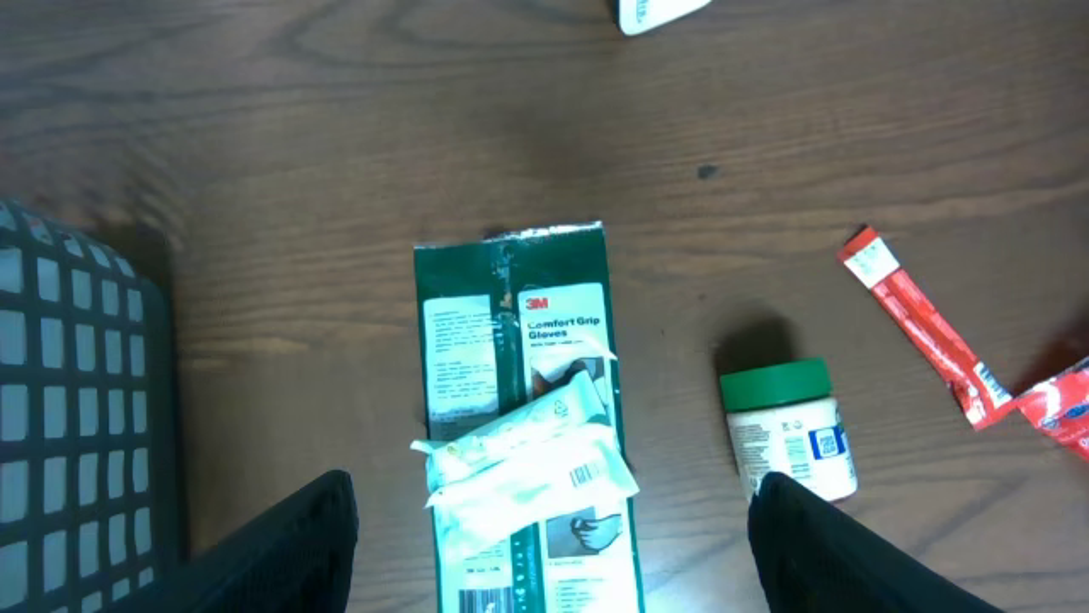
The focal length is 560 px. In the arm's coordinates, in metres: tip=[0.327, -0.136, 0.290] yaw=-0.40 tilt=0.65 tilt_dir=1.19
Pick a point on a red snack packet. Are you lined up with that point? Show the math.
Red snack packet: at (868, 256)
Where the gripper would land if lowered straight down: (550, 440)
Gap right in the picture ≈ 0.227 m
Gap up in the picture ≈ 0.131 m
Picture right, in the arm's axes = (cos(yaw), sin(yaw)) = (cos(-0.40), sin(-0.40)) = (0.921, -0.389)
Picture up, in the arm's axes = (-sin(yaw), cos(yaw)) = (0.389, 0.921)
Move = gap right × picture right + gap up × picture up = 0.227 × (0.921, -0.389) + 0.131 × (0.389, 0.921) = (0.260, 0.032) m
Goal = tip + move = (0.327, -0.136) + (0.260, 0.032) = (0.587, -0.104) m
Distance to move = √(0.260² + 0.032²) = 0.262 m
Lined up (within 0.02 m)? 0.262 ≥ 0.02, so no
